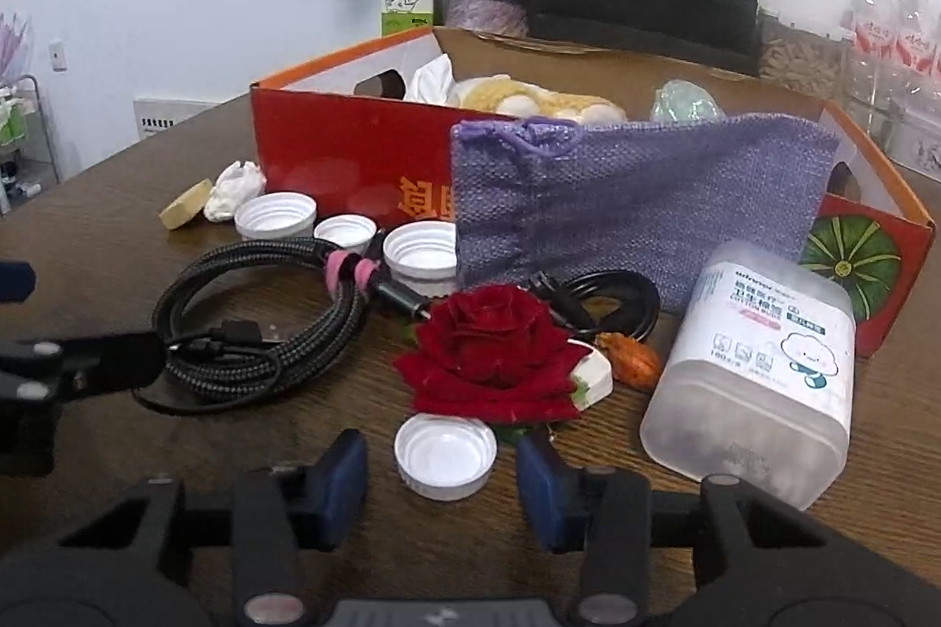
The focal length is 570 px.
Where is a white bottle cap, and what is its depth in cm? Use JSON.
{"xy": [444, 456], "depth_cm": 16.0}
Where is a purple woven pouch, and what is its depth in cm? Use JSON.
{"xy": [634, 201], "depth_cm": 19.8}
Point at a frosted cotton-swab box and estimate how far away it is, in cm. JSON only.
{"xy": [758, 368], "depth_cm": 14.3}
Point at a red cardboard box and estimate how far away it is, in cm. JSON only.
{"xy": [336, 139], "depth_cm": 25.9}
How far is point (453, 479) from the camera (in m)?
0.15
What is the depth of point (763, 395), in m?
0.14
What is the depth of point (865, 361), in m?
0.21
